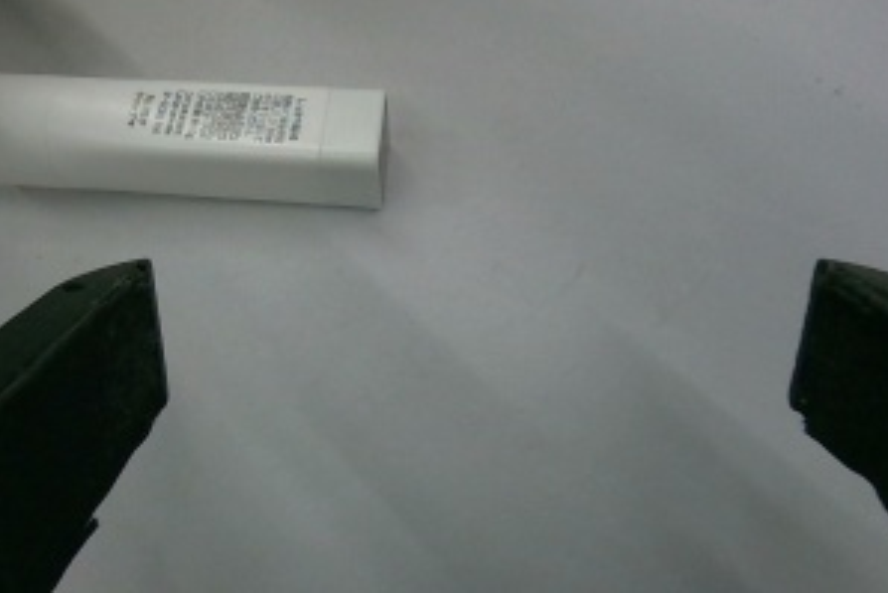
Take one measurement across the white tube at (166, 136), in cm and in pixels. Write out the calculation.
Physical size: about 2.3 cm
Edges: (164, 192), (169, 81)
Apparent size = sqrt((169 - 164)^2 + (192 - 81)^2) = 111 px
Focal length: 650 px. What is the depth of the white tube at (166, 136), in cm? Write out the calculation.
Distance from the camera = focal length * physical size / apparent size = 650 * 2.3 / 111 = 13.5 cm
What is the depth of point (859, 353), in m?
0.075
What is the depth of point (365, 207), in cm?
13.8
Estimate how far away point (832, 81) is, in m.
0.154
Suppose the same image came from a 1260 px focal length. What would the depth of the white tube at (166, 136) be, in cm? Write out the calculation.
Distance from the camera = focal length * physical size / apparent size = 1260 * 2.3 / 111 = 26.1 cm
